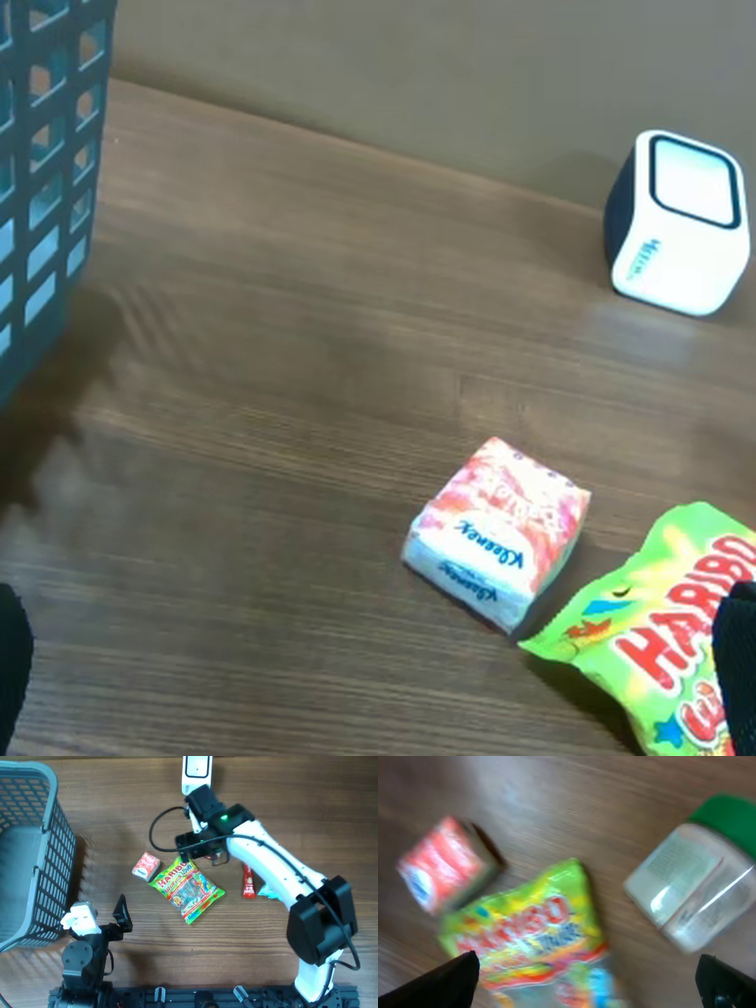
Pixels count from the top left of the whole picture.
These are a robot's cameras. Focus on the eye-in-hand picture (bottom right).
The real width of the small Kleenex pack seen at 443,871 is roughly 3.0 inches.
The small Kleenex pack seen at 443,871 lies at a distance from the Haribo bag seen at 534,945 of about 3.9 inches.
Looking through the camera, the Haribo bag seen at 534,945 is about 7.2 inches away.
The distance from the camera to the small Kleenex pack seen at 443,871 is 7.5 inches.
